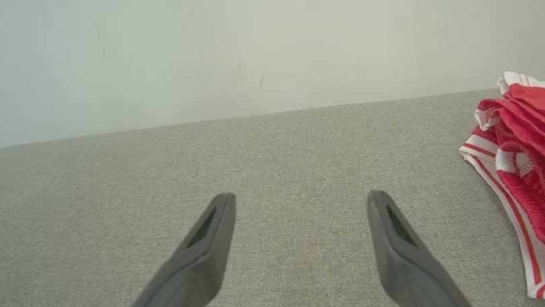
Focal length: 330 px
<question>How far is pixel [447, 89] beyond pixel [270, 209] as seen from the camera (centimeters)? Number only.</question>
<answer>30.6</answer>
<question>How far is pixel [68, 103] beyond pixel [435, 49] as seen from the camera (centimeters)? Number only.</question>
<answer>16.1</answer>
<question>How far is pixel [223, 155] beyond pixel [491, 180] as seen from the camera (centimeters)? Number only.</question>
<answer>12.8</answer>
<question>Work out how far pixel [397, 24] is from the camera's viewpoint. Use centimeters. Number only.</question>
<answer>55.2</answer>
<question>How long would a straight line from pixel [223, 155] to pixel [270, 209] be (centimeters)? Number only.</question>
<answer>12.1</answer>
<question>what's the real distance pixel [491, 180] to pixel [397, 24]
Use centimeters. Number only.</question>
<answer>38.4</answer>
